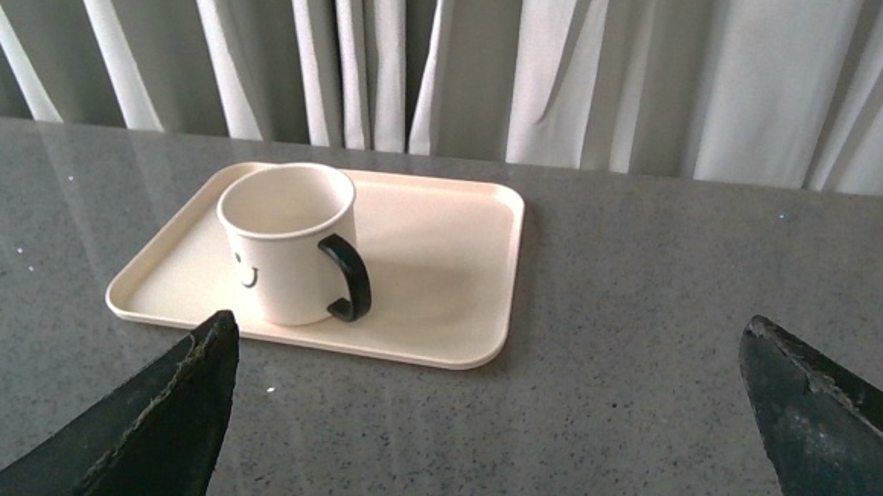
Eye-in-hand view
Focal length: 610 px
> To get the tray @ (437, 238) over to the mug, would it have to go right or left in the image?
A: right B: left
B
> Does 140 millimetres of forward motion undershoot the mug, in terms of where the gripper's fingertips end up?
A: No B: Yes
B
